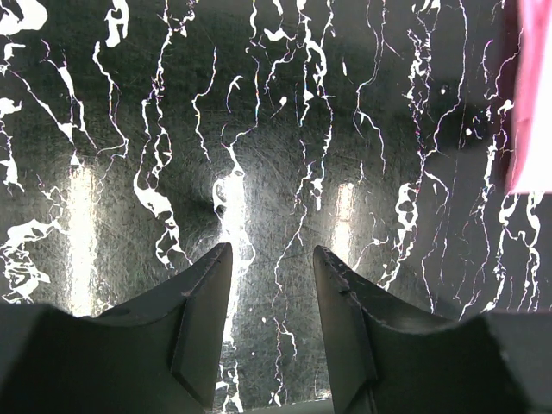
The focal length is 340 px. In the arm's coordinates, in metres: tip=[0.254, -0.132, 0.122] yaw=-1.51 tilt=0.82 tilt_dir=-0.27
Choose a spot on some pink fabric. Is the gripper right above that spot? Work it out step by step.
Pink fabric: pixel (530, 172)
Where the gripper would land: (225, 220)
Offset right in the picture ≈ 0.307 m
Offset up in the picture ≈ 0.039 m
Picture right, in the arm's axes = (cos(yaw), sin(yaw)) = (cos(-1.51), sin(-1.51)) = (0.061, -0.998)
Picture up, in the arm's axes = (-sin(yaw), cos(yaw)) = (0.998, 0.061)
Move = offset right · picture right + offset up · picture up = 0.307 · (0.061, -0.998) + 0.039 · (0.998, 0.061) = (0.058, -0.304) m
Target = tip + move = (0.254, -0.132) + (0.058, -0.304) = (0.312, -0.436) m
Length of the move = √(0.058² + (-0.304)²) = 0.309 m
Lined up (within 0.02 m)? 0.309 ≥ 0.02, so no
